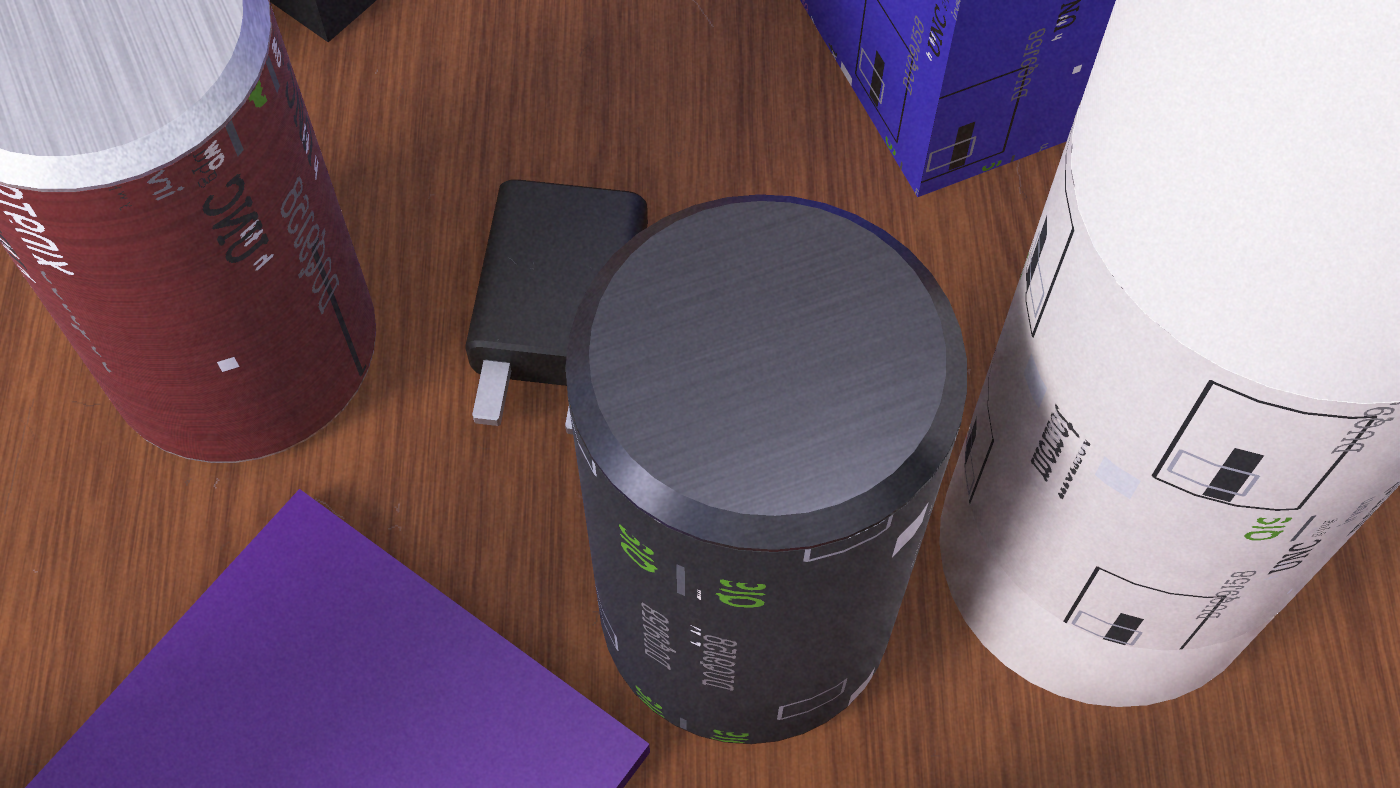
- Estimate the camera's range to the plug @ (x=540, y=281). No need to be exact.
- Approx. 395 millimetres
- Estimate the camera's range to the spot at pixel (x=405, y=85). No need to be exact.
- Approx. 443 millimetres
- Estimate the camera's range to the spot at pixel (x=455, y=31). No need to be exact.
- Approx. 451 millimetres
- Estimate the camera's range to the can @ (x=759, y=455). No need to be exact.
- Approx. 259 millimetres
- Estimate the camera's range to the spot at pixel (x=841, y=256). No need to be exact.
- Approx. 276 millimetres
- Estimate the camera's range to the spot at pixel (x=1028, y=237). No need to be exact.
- Approx. 422 millimetres
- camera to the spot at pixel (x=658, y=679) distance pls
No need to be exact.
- Approx. 336 millimetres
